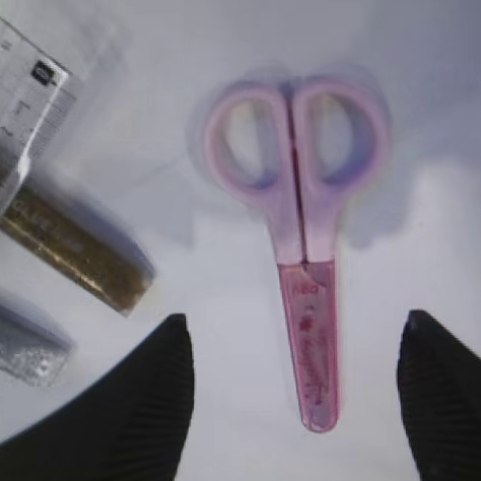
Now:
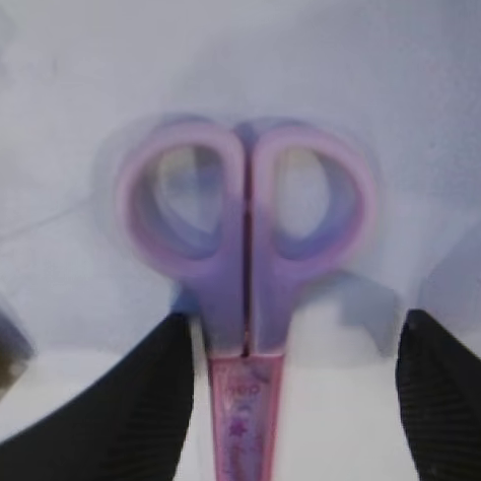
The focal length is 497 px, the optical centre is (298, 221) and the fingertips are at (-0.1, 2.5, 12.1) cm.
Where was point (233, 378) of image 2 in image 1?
[298, 280]
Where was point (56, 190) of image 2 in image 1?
[164, 144]
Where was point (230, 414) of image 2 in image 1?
[298, 312]
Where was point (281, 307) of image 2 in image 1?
[327, 220]
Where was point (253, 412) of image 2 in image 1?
[315, 310]
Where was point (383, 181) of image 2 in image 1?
[391, 117]
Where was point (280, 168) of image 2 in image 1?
[314, 114]
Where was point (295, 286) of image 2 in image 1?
[335, 203]
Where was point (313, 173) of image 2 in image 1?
[338, 116]
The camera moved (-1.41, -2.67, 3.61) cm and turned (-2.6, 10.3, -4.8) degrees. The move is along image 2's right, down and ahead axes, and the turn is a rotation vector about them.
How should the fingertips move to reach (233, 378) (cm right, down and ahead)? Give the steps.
Same point in image 1: (298, 280)
Lens distortion: small
Without the rotation = (298, 280) rotated by (2.6, -10.3, 4.8) degrees = (204, 254)
Parallax in y = 254 − 378 = -124 px
Pixels from centre = 254 − 221 = 33 px
Depth = (focal length × move down − pixels from centre × move ahead) / parallax = (497 × (-2.67) − 33 × 3.61) / (-124) = (-1326.99 − 119.13) / (-124) = -1446.12 / (-124) = 11.7 cm
Right of the camera = (x − centre x) × depth / focal length = (233 − 298) × 11.7 / 497 = -1.5 cm
Down from the camera = (y − centre y) × depth / focal length = (378 − 221) × 11.7 / 497 = 3.7 cm
Offset = (right, down, depth) − fingertips = (-1.5, 3.7, 11.7) − (-0.1, 2.5, 12.1) = (-1.4, 1.2, -0.4) cm
Between the fingers? yes
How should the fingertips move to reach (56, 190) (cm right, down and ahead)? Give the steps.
Same point in image 1: (164, 144)
Lens distortion: small
Without the rotation = (164, 144) rotated by (2.6, -10.3, 4.8) degrees = (69, 99)
Parallax in y = 99 − 190 = -91 px
Pixels from centre = 99 − 221 = -122 px
Depth = (focal length × move down − pixels from centre × move ahead) / parallax = (497 × (-2.67) − (-122) × 3.61) / (-91) = (-1326.99 − (-440.42)) / (-91) = -886.57 / (-91) = 9.7 cm
Right of the camera = (x − centre x) × depth / focal length = (56 − 298) × 9.7 / 497 = -4.7 cm
Down from the camera = (y − centre y) × depth / focal length = (190 − 221) × 9.7 / 497 = -0.6 cm
Offset = (right, down, depth) − fingertips = (-4.7, -0.6, 9.7) − (-0.1, 2.5, 12.1) = (-4.6, -3.1, -2.4) cm
Between the fingers? no
